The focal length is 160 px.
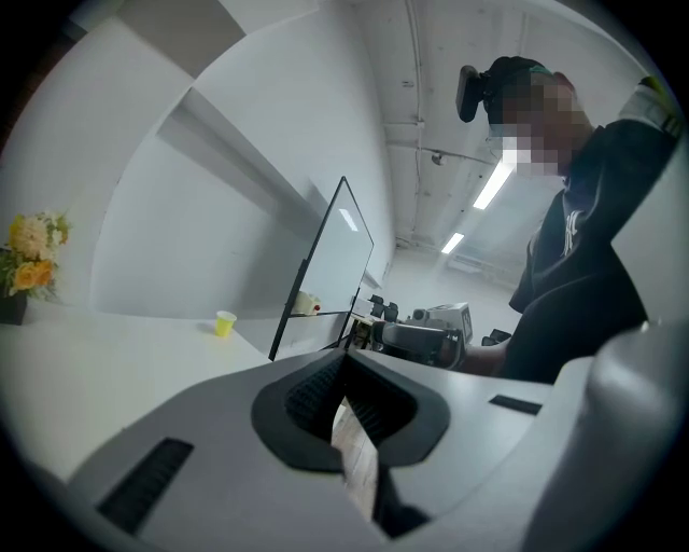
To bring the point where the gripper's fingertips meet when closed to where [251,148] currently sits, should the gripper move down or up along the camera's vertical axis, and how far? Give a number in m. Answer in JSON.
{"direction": "up", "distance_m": 0.574}

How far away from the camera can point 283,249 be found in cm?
108.1

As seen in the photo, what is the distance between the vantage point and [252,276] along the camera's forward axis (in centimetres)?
91.0

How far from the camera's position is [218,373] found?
12.44 inches

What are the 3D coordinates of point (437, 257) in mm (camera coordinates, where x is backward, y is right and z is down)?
(-4714, 2964, -511)

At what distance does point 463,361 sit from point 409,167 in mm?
2789

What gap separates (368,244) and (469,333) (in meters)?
1.665

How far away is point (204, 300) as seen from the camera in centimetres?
65.8

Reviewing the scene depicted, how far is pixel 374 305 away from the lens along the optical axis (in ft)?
12.024

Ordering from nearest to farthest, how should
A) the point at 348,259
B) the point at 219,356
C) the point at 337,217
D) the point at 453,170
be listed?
the point at 219,356
the point at 337,217
the point at 348,259
the point at 453,170

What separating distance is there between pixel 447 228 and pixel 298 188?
3888 mm

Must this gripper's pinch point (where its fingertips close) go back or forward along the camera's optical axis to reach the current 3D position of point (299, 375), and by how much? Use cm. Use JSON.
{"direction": "back", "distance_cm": 4.0}

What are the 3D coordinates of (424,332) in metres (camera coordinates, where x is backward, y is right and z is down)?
(-0.167, 0.092, 0.068)

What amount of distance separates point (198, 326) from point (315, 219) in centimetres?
95.9

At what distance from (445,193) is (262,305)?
3313 millimetres

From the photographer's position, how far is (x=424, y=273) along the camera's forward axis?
4.706m

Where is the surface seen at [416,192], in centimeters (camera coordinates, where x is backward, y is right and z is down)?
(-263.5, 131.1, -147.3)

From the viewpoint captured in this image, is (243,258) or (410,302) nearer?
(243,258)

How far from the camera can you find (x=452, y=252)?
14.362 feet

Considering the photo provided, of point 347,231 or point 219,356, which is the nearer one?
point 219,356

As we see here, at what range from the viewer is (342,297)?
1.567m

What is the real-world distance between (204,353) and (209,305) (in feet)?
1.468

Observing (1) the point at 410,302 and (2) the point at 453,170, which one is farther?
(1) the point at 410,302

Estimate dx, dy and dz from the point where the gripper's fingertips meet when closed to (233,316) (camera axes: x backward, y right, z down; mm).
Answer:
(-414, -420, 107)

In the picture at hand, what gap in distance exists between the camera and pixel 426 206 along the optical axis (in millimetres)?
3087

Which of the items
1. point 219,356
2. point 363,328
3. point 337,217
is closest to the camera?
point 219,356

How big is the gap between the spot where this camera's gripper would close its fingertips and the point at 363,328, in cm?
341.7
